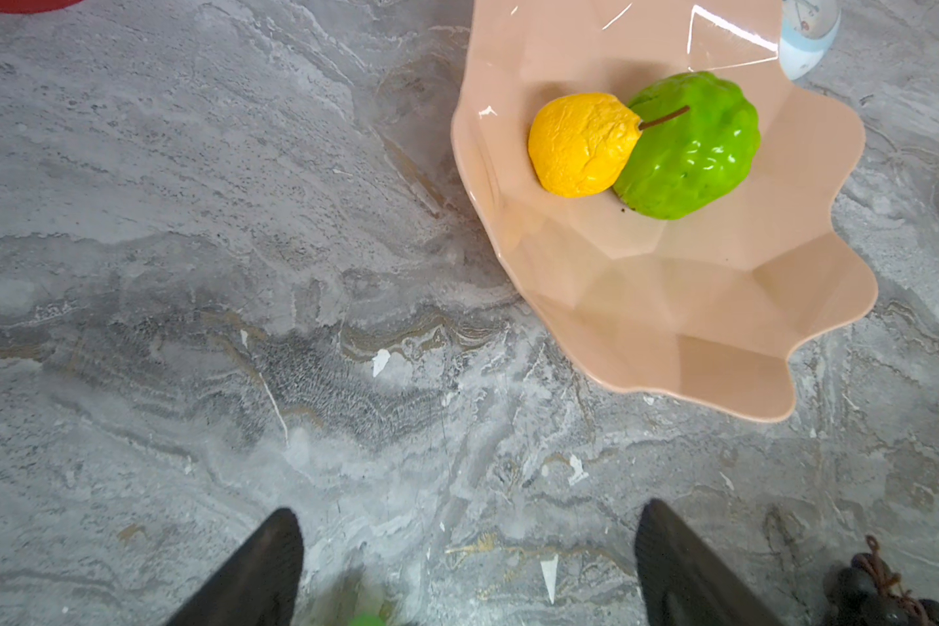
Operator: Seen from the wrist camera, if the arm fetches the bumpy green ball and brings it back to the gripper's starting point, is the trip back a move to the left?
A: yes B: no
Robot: A
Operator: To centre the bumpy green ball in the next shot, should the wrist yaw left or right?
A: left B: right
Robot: B
